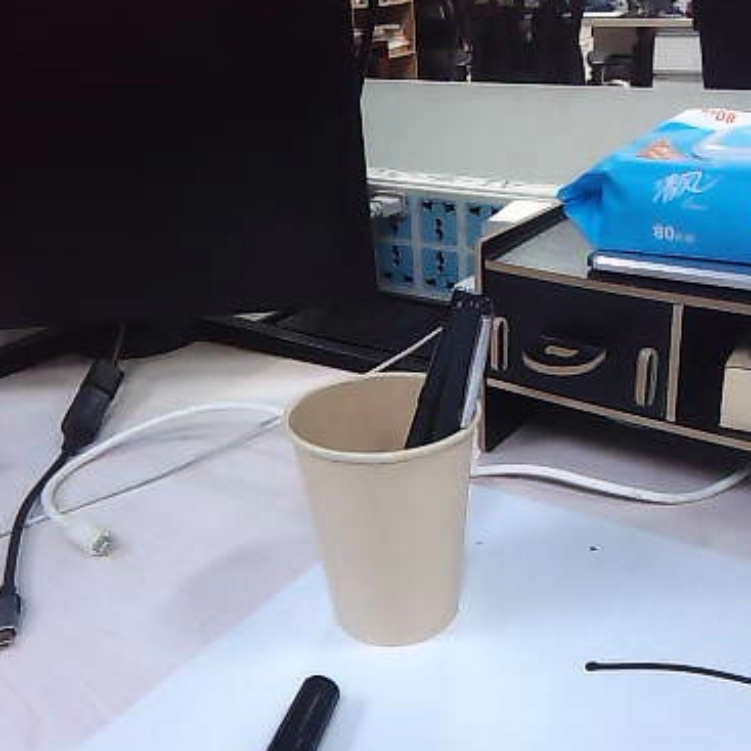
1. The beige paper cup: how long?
Roughly 4.3in.
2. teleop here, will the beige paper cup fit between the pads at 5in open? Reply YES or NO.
YES.
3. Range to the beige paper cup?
Roughly 13.3in.
